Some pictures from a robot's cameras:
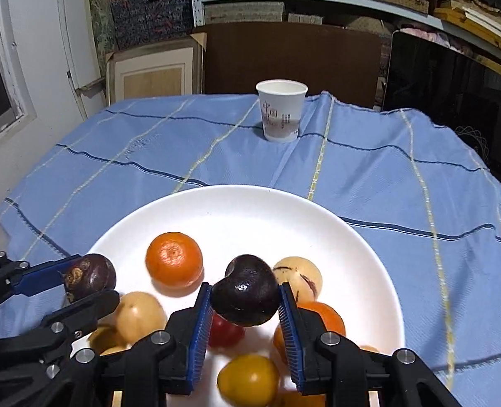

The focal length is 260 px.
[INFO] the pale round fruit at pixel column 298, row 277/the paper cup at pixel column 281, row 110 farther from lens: paper cup
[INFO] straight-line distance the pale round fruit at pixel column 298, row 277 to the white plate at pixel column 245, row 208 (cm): 9.2
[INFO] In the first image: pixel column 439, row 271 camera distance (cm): 20.1
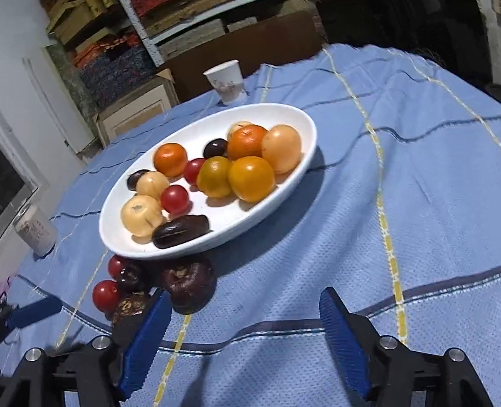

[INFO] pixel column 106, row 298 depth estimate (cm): 17.8
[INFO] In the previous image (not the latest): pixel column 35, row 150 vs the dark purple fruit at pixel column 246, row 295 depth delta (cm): 85.8
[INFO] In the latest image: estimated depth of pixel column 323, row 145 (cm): 26.5
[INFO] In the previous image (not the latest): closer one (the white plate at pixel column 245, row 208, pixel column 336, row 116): white plate at pixel column 245, row 208
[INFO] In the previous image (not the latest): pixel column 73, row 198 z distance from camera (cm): 30.4
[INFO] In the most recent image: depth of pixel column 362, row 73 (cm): 39.5
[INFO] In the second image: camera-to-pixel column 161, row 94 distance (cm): 130.6
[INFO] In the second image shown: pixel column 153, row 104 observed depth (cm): 133.9
